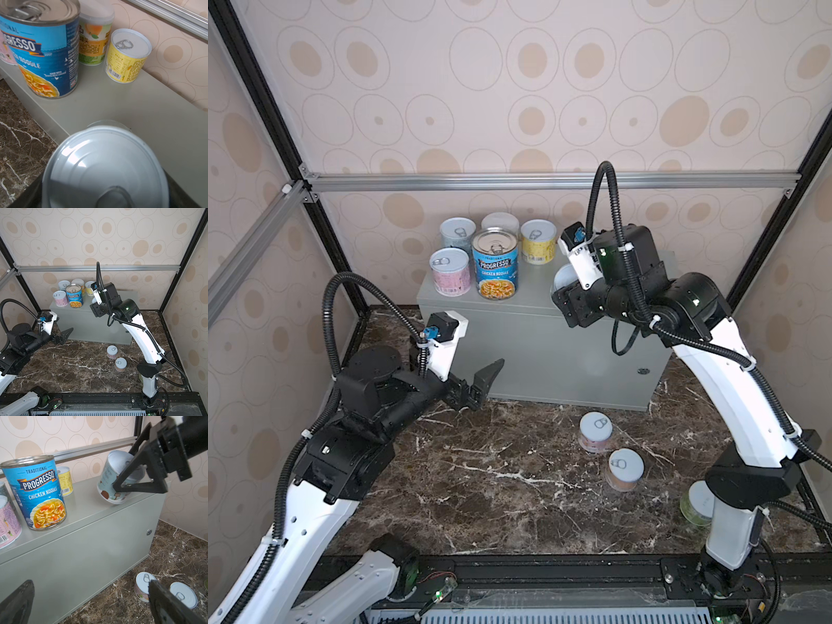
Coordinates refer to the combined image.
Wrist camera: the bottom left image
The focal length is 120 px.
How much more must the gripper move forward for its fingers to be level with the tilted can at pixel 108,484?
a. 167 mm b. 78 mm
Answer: a
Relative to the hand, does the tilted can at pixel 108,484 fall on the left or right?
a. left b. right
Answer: b
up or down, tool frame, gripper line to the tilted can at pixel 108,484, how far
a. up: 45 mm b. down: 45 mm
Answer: a
